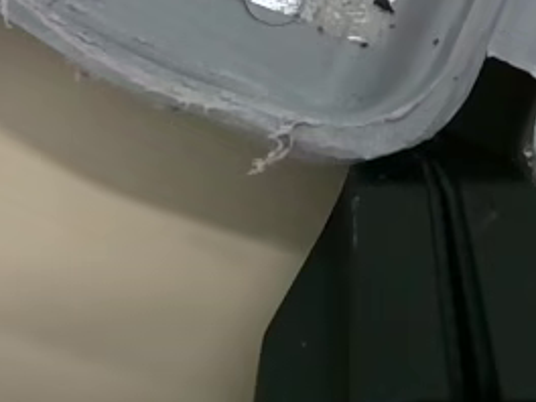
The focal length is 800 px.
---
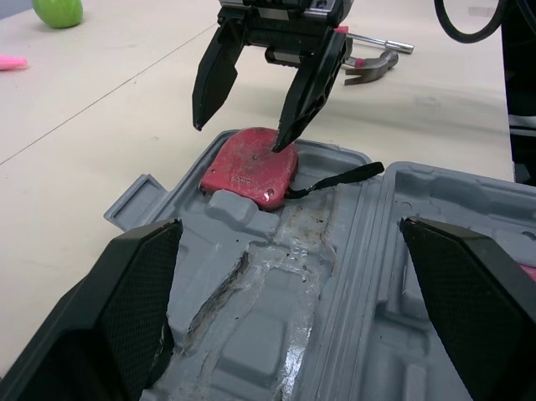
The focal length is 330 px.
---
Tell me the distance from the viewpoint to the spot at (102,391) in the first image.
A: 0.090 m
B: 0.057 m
A
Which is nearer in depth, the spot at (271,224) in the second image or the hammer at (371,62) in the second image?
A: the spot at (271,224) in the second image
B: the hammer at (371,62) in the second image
A
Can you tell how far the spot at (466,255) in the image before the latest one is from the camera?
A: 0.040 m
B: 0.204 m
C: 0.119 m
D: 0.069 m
D
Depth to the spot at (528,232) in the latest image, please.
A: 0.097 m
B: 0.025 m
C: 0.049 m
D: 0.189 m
D
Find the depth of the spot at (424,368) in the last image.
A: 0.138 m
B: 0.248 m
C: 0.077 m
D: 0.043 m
A
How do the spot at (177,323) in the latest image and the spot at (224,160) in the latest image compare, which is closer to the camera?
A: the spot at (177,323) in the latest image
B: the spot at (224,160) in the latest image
A
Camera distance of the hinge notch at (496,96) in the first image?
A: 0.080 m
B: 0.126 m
A
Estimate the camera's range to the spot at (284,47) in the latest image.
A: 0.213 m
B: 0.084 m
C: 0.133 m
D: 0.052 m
A
